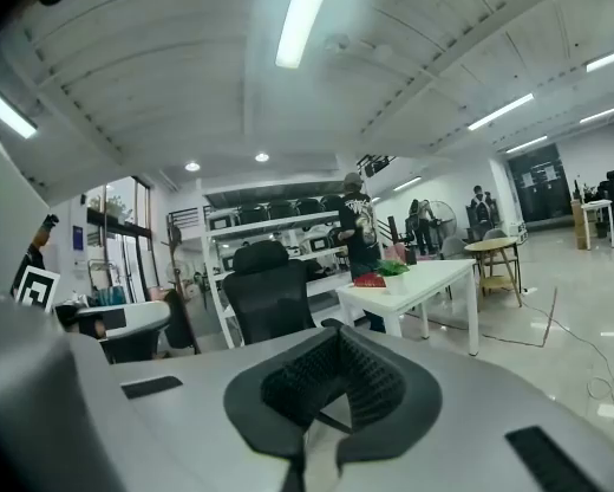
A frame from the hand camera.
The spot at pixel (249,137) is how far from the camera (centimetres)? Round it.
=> Depth: 223 cm.
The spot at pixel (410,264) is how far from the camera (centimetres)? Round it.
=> Depth: 133 cm.
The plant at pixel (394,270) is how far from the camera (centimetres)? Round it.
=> Depth: 78 cm.
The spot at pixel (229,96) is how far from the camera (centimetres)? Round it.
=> Depth: 163 cm.
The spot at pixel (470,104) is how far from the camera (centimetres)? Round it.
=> Depth: 170 cm.
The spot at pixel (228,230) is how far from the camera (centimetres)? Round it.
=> Depth: 178 cm.
